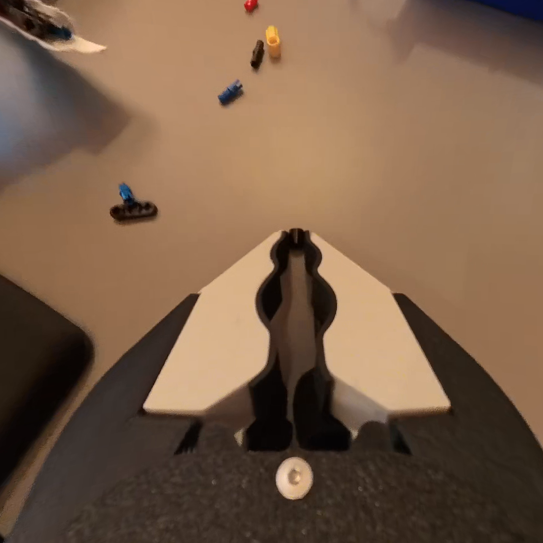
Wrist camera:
less depth (point [263, 293] vs point [59, 196])	point [263, 293]
range offset point [404, 40] behind point [39, 453]	26 mm
further back: point [123, 84] or point [339, 375]	point [123, 84]
real distance point [123, 84] to point [233, 526]	225 mm
depth at point [233, 526]	46 mm
estimated 3D distance, point [404, 40] to point [59, 196]	217 mm
